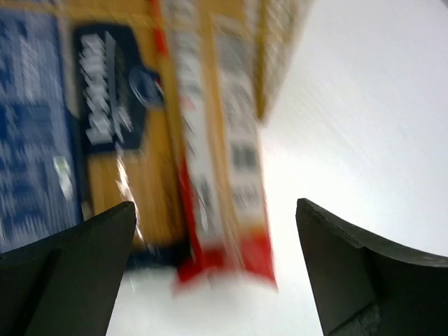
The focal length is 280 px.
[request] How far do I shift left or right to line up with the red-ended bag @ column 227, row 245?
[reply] 0.3 inches right to line up with the red-ended bag @ column 227, row 245.
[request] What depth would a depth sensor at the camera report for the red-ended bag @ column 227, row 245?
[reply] I'd estimate 7.3 inches.
